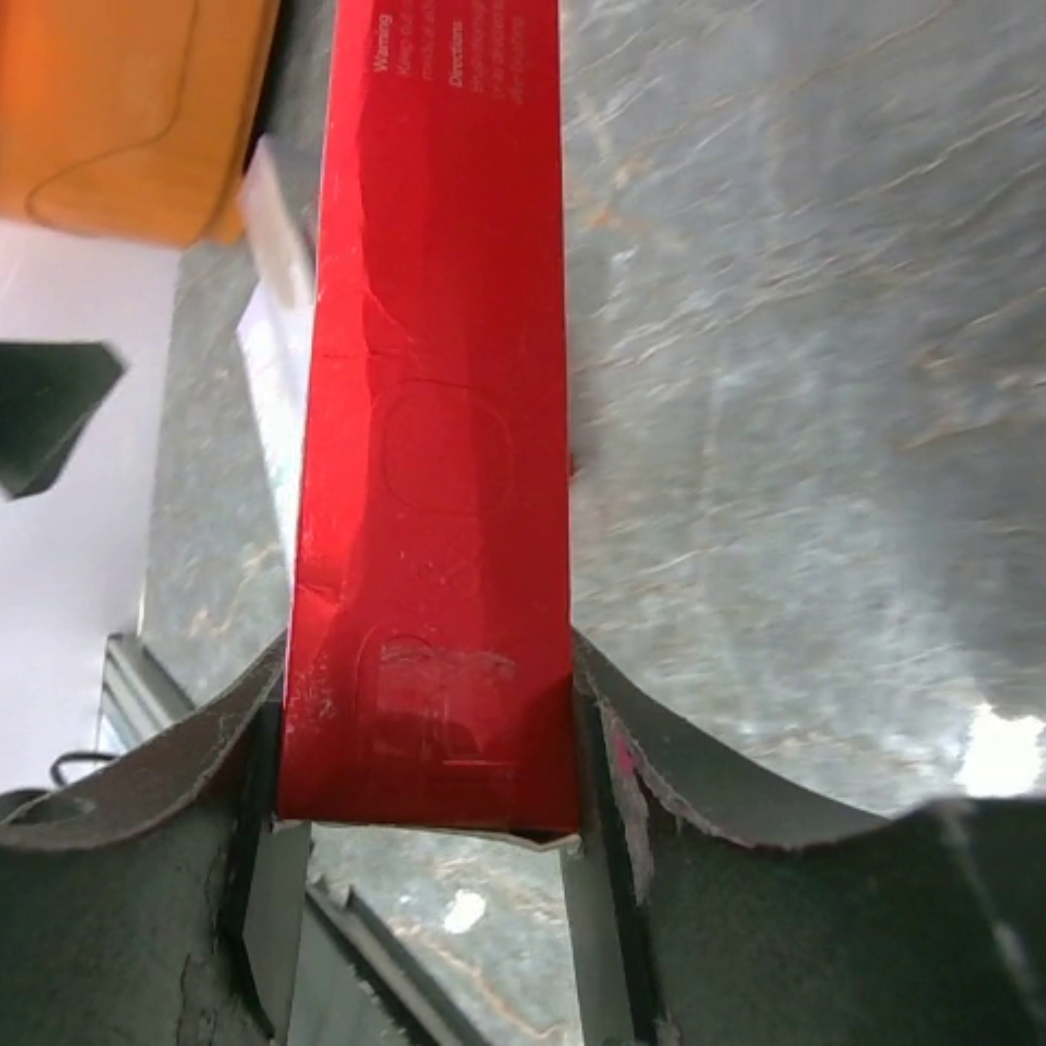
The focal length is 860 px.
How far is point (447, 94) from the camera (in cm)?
13.1
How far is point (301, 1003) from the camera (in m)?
0.071
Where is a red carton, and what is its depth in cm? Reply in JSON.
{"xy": [430, 659], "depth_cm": 10.8}
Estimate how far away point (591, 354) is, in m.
0.284
